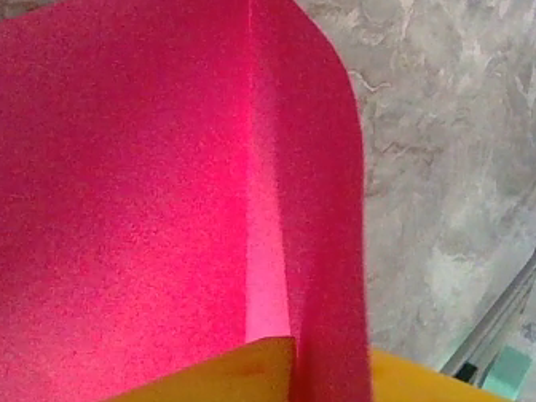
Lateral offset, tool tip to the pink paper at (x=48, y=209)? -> 37 mm left
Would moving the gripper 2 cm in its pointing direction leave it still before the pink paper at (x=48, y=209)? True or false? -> false
